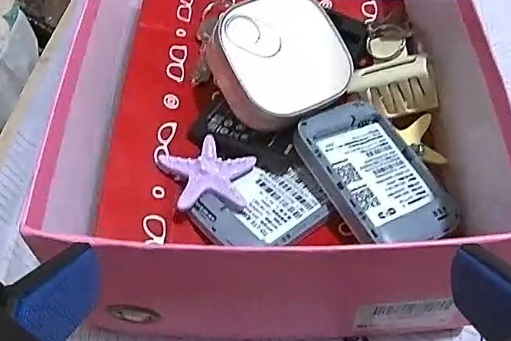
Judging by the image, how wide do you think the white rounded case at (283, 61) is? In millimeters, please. It's about 78 mm across.
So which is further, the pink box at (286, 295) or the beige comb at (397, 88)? That would be the beige comb.
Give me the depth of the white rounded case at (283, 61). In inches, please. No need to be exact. 12 in or so.
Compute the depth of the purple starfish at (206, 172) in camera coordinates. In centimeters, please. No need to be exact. Looks like 30 cm.
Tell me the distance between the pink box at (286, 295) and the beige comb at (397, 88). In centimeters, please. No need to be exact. Close to 16 cm.
